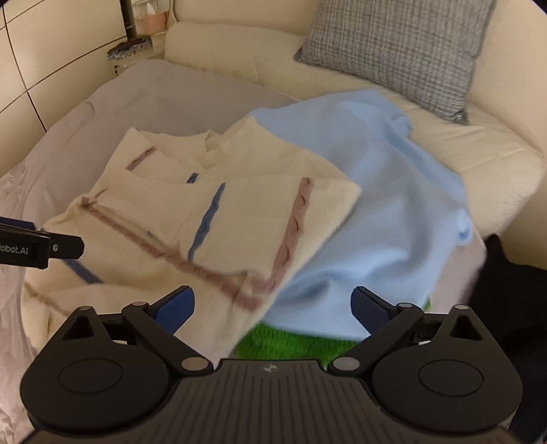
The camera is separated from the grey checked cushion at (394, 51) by 344 millimetres.
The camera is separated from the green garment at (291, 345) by 244 millimetres.
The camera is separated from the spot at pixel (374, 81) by 421 millimetres.
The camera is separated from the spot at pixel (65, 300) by 288 millimetres.
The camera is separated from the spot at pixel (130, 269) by 340 millimetres.
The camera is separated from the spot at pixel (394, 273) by 238 millimetres.
